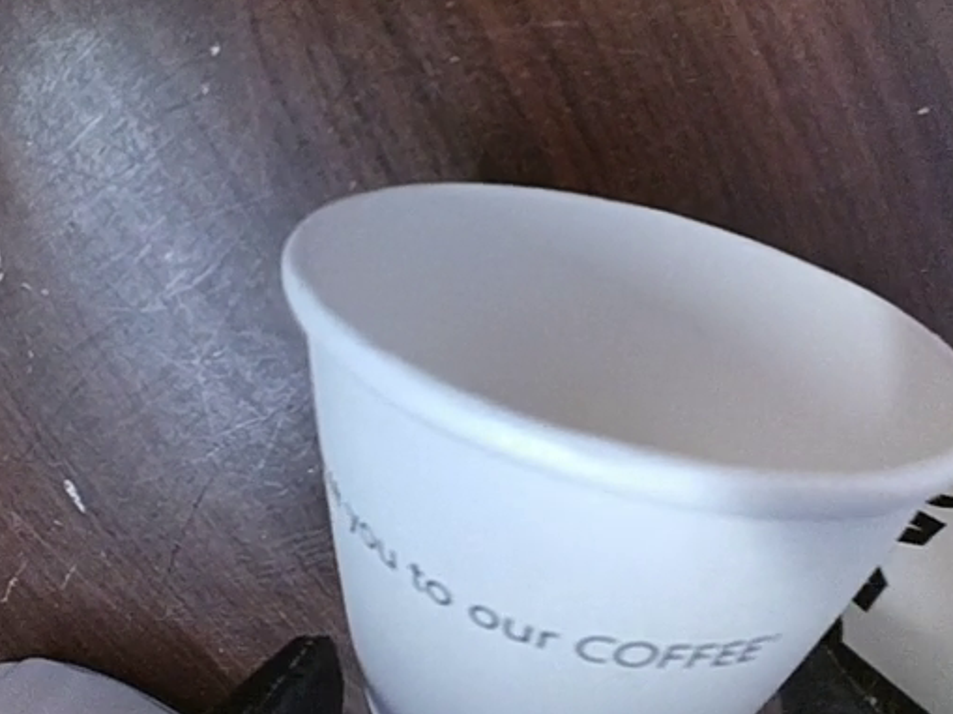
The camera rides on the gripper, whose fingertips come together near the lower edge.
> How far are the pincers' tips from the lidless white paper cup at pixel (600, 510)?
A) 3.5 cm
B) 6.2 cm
B)
